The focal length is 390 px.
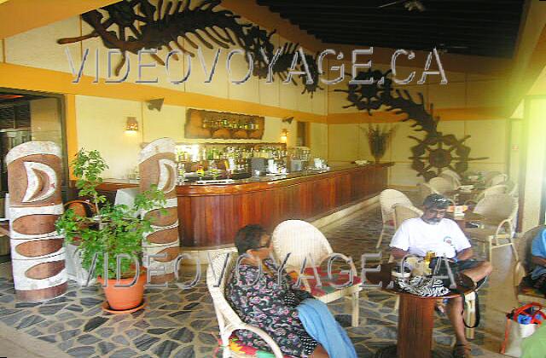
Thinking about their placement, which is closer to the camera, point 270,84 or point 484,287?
point 484,287

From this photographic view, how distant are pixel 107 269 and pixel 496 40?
8151mm

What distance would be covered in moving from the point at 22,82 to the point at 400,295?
18.5ft

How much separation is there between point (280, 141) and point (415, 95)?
5.13m

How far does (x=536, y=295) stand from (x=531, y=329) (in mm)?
321

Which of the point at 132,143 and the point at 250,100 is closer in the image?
the point at 132,143

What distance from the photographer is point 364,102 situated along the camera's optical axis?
1375cm

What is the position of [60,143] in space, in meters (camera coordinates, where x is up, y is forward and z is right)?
(0.55, 6.11, -3.30)

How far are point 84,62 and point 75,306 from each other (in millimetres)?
4041

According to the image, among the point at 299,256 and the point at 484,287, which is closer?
the point at 299,256

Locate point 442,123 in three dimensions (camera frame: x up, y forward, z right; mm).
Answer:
(1840, 12961, 5578)

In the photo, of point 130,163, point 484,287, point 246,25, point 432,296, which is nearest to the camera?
point 432,296

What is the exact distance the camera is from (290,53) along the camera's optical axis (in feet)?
39.8

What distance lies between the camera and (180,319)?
12.4ft

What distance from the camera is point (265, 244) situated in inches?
105

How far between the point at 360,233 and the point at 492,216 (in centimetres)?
222

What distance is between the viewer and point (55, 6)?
10.6 feet

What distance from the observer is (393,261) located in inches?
159

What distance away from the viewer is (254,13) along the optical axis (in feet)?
33.2

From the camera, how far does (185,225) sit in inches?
209

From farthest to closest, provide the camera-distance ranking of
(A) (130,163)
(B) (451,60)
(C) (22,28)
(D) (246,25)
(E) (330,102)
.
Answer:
(E) (330,102), (B) (451,60), (D) (246,25), (A) (130,163), (C) (22,28)

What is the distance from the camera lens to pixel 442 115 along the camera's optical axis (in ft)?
42.4

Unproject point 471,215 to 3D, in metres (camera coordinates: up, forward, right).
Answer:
(-0.47, 5.11, 2.57)
